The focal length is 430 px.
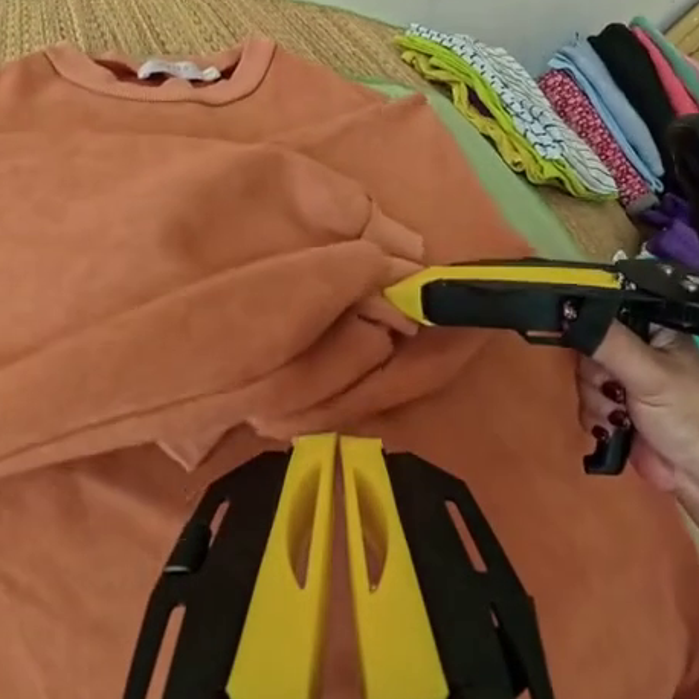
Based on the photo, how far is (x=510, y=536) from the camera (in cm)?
26.5

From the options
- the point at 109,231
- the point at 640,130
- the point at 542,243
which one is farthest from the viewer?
the point at 640,130

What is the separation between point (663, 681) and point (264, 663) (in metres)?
0.444

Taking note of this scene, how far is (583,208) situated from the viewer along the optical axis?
695mm

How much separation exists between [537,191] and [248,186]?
521 millimetres

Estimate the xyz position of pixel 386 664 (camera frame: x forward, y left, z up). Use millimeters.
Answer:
(57, -7, -51)

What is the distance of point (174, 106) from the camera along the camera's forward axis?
32.4 cm

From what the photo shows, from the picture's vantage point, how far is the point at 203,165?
0.249m

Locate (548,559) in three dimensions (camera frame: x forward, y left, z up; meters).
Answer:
(0.270, -0.150, -0.147)

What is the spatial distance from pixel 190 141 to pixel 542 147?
1.604ft

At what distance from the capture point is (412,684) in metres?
0.054

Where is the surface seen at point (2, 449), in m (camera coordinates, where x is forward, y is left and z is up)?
(0.130, 0.134, -0.030)

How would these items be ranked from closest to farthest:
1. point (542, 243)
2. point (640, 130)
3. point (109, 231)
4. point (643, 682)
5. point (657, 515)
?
point (109, 231)
point (643, 682)
point (657, 515)
point (542, 243)
point (640, 130)

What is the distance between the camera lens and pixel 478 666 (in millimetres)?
56

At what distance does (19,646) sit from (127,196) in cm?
23.8

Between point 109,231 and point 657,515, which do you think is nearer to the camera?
point 109,231

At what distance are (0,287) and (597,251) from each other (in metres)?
0.745

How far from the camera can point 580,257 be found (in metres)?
0.577

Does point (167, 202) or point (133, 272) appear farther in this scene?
point (167, 202)

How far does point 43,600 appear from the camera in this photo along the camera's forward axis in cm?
14.2

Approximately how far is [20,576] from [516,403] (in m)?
0.350

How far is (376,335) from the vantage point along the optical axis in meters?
0.237

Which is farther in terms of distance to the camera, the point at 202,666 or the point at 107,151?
the point at 107,151
